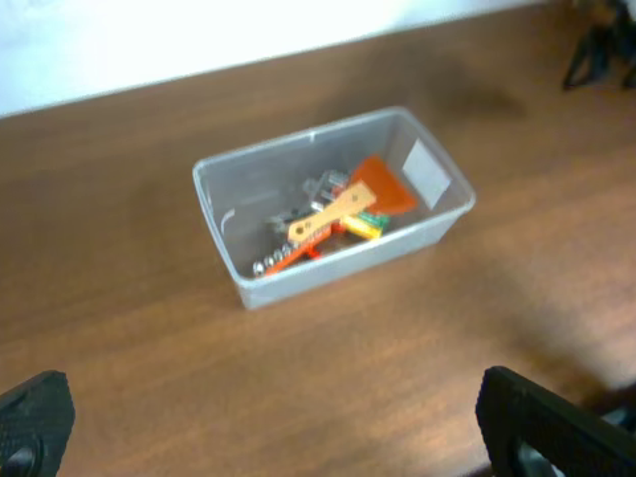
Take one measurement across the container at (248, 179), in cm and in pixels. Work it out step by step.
Real size ≈ 19.6 cm
Opposite edges: (312, 127), (361, 269)
Size in pixels = √((361 - 312)² + (269 - 127)²) = 150 px
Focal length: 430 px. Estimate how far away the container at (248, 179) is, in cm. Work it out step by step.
Depth = focal length × real size / size in pixels = 430 × 19.6 / 150 = 56.2 cm
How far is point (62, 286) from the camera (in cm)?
55.1
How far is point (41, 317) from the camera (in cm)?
52.8
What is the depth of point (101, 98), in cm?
73.9
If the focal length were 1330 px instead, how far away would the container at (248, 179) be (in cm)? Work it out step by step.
Depth = focal length × real size / size in pixels = 1330 × 19.6 / 150 = 173.8 cm
